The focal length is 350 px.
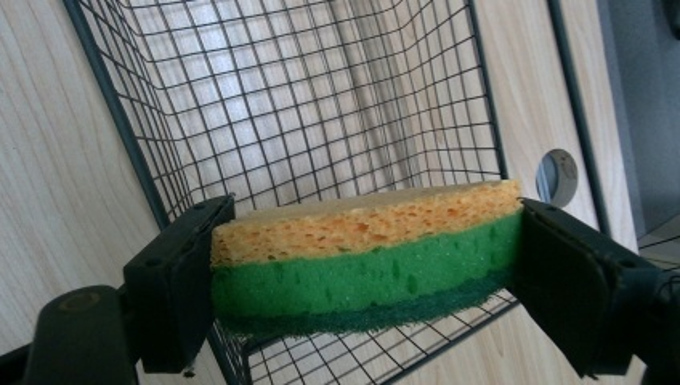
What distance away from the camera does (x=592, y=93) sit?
0.292m

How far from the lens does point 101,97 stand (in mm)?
166

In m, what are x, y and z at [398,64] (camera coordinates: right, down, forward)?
(0.038, -0.081, 0.221)

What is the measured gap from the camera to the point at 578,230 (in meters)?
0.074

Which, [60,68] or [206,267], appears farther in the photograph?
[60,68]

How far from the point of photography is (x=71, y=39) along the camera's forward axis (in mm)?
161

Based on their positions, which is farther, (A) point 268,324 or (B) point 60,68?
(B) point 60,68

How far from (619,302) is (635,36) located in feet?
5.184

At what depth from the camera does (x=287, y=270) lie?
0.068 m

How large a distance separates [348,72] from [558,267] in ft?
0.551

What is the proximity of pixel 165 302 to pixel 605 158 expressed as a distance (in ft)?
1.183

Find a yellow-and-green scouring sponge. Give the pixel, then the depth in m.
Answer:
(361, 257), 0.067 m

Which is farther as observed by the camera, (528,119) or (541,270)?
(528,119)

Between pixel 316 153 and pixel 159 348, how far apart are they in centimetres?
15.2

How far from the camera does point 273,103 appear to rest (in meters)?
0.195

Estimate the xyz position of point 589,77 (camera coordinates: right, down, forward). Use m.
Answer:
(0.209, -0.095, 0.289)

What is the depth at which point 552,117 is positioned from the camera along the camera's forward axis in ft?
0.906

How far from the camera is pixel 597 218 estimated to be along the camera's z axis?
0.997ft
